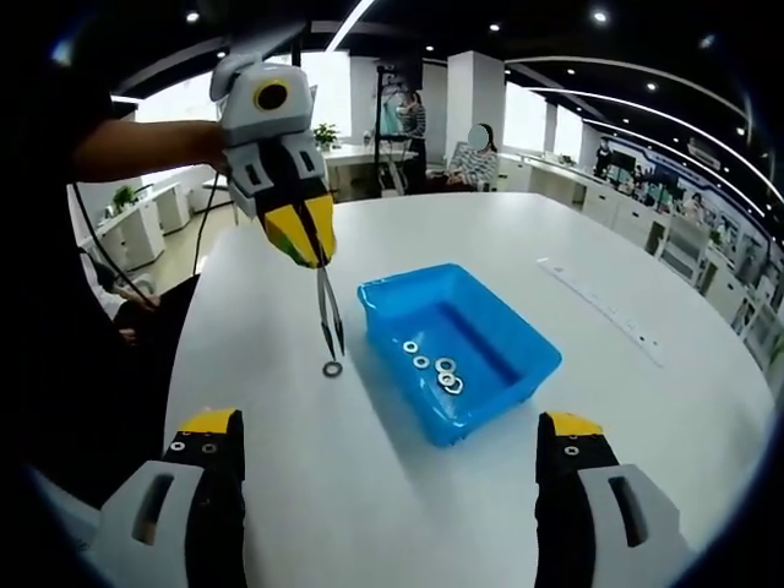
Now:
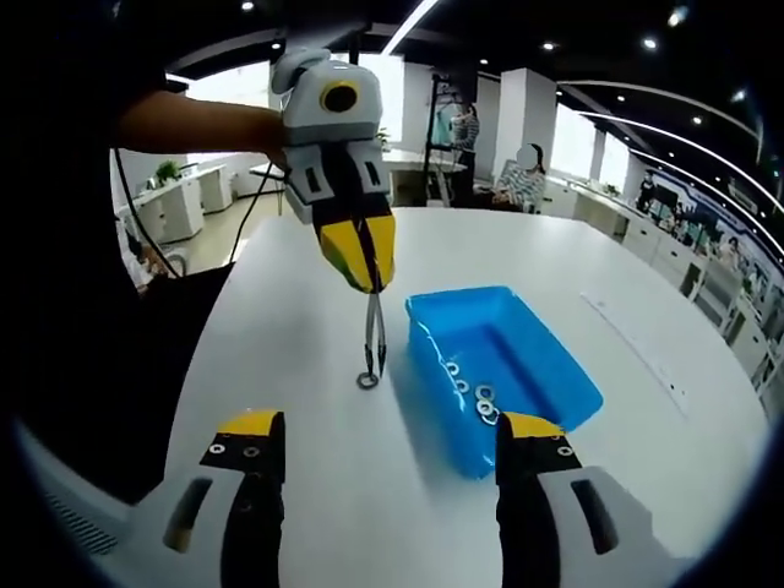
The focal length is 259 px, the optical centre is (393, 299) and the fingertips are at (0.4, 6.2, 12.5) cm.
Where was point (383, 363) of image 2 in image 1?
[342, 341]
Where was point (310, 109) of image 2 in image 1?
[245, 110]
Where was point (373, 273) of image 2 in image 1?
[317, 249]
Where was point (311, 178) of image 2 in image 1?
[251, 173]
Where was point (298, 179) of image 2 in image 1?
[239, 176]
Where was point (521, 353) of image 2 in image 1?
[477, 324]
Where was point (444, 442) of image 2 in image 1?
[412, 418]
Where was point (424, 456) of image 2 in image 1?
[394, 433]
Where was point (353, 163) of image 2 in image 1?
[288, 154]
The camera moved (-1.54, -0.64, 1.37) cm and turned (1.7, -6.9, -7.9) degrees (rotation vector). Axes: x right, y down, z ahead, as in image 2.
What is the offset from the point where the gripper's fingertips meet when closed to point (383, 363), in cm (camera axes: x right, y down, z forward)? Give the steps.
Match in image 1: (342, 341)
Lens distortion: too large to triangulate
Depth by eye ≈ 20.0 cm
Right of the camera = (x − centre x) × depth / focal length = (383 − 393) × 20.0 / 259 = -0.8 cm
Down from the camera = (y − centre y) × depth / focal length = (363 − 299) × 20.0 / 259 = 4.9 cm
From the fingertips = (right, down, depth) − fingertips = (-0.8, 4.9, 20.0) − (0.4, 6.2, 12.5) = (-1.2, -1.3, 7.5) cm
Is that point where the fingertips would close? no
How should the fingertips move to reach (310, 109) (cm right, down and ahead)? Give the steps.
Match in image 1: (245, 110)
Lens distortion: too large to triangulate
Depth by eye ≈ 13.9 cm
Right of the camera ≈ -5.8 cm
Down from the camera ≈ -13.3 cm
From the fingertips = (right, down, depth) − fingertips = (-5.8, -13.3, 13.9) − (0.4, 6.2, 12.5) = (-6.2, -19.5, 1.4) cm
Is that point where the fingertips would close? no
